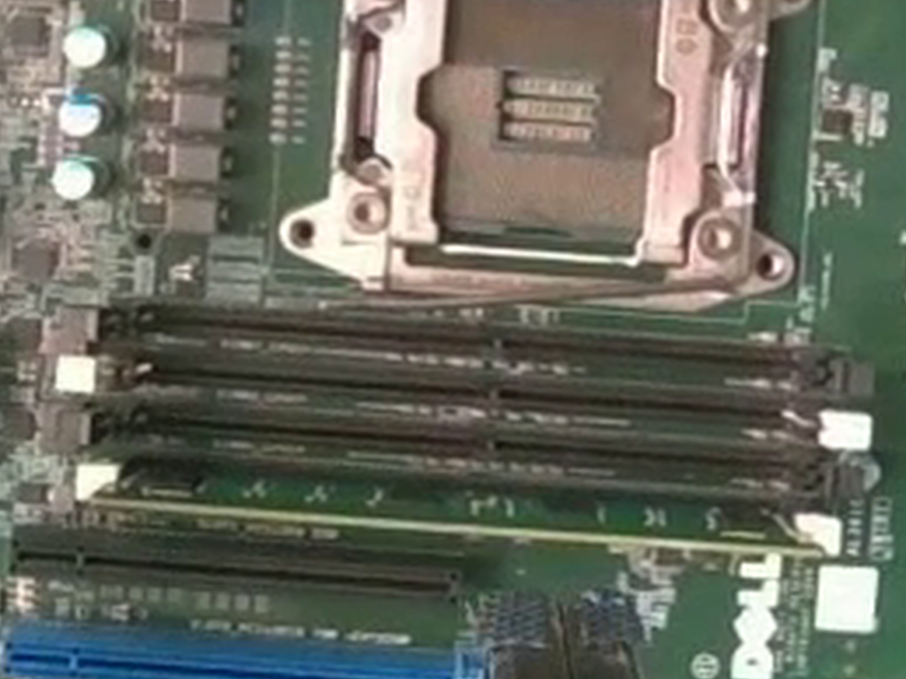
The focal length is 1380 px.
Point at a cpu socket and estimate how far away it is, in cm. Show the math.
Pixel: (547, 110)
Opposite edges: (339, 99), (757, 127)
Span in the image = √((757 − 339)² + (127 − 99)²) = 419 px
Actual span ≈ 8.3 cm
Depth = focal length × actual span / span in the image = 1380 × 8.3 / 419 = 27.3 cm
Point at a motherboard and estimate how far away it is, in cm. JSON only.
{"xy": [470, 148], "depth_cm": 27.6}
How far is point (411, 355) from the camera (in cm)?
27.8
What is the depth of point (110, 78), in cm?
27.9
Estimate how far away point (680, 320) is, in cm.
27.9
